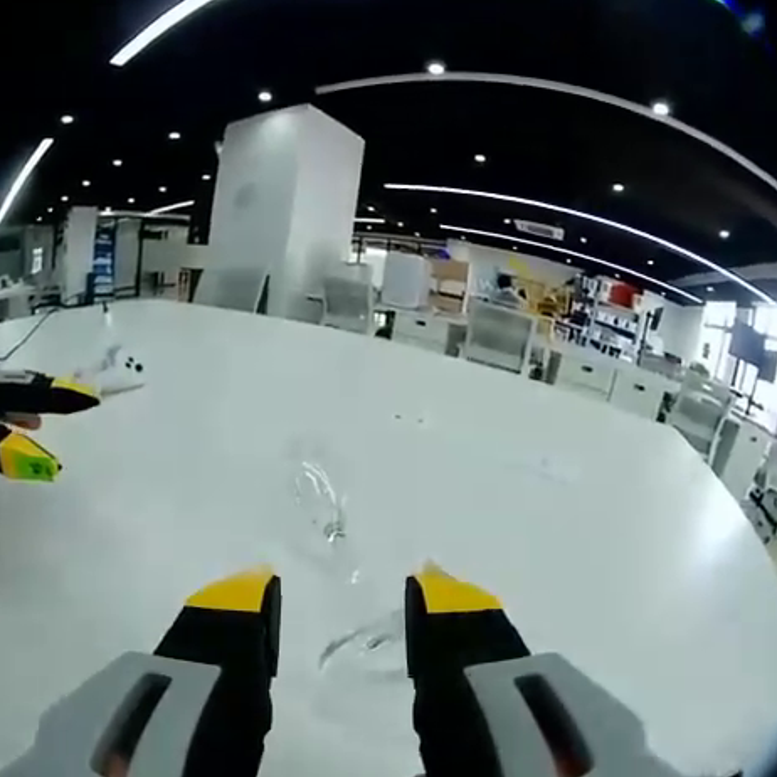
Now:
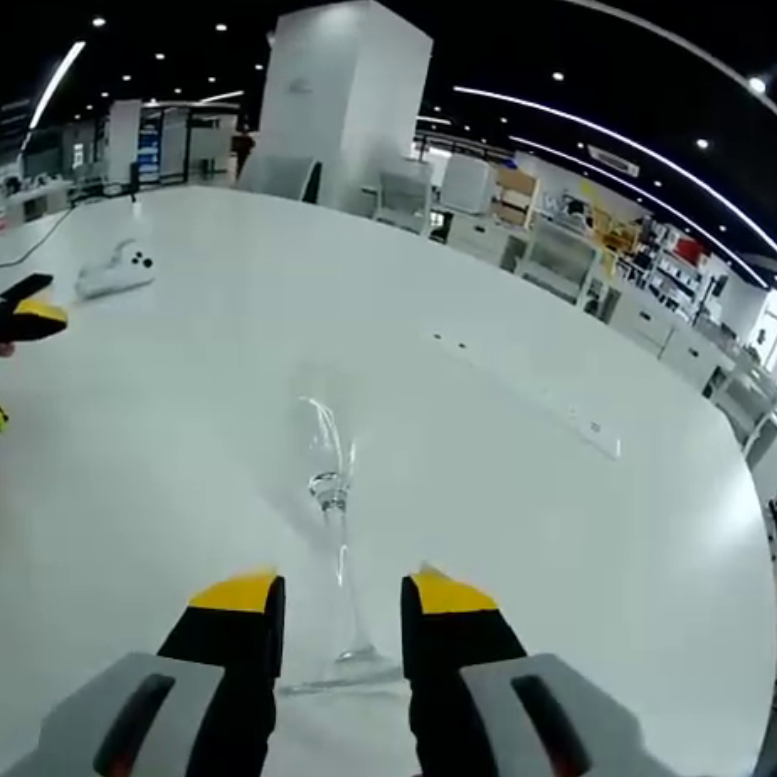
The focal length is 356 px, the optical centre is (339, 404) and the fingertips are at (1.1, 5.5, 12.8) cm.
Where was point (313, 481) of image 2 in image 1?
[310, 524]
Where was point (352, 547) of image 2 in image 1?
[356, 570]
